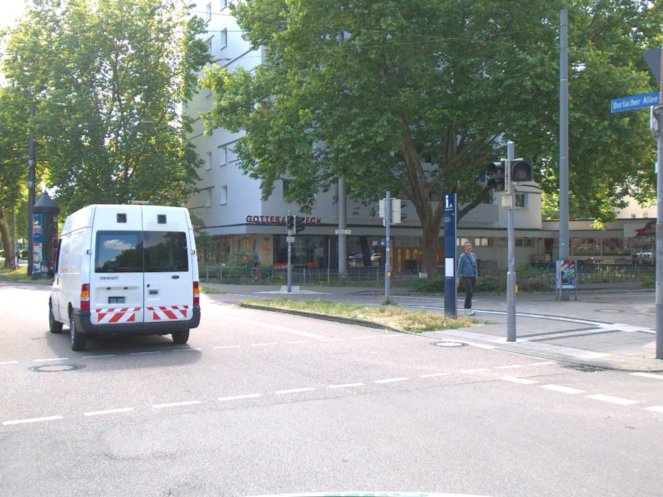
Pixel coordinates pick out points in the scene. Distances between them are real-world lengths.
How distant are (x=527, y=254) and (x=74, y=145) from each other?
118 feet

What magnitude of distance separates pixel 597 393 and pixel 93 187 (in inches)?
1711

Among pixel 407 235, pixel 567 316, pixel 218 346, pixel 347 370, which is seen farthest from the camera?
pixel 407 235

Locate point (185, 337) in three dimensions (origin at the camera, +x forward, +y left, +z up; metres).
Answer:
(11.46, 2.49, -1.45)

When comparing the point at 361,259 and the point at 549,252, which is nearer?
the point at 361,259

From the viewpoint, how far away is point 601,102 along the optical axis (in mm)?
24632

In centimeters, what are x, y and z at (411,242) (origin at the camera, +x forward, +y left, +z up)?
(5346, -639, 47)

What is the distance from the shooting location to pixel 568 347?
37.7ft

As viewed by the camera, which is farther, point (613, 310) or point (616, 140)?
point (616, 140)

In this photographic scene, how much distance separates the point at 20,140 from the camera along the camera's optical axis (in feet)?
167

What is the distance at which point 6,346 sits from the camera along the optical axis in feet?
39.8

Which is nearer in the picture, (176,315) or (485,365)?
(485,365)

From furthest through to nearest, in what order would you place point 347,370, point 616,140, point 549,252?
1. point 549,252
2. point 616,140
3. point 347,370

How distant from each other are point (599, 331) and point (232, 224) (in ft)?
121

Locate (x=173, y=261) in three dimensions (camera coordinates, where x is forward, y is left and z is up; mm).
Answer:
(13049, 3063, -252)

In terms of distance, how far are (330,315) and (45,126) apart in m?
33.6

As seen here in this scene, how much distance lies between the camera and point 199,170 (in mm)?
54149

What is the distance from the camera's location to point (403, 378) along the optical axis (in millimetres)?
8806

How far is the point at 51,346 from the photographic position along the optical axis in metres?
12.0

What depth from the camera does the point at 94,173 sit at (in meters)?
46.4

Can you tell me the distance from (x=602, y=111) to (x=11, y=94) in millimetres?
41245

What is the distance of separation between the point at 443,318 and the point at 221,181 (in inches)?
1448

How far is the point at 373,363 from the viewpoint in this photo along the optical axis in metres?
10.0
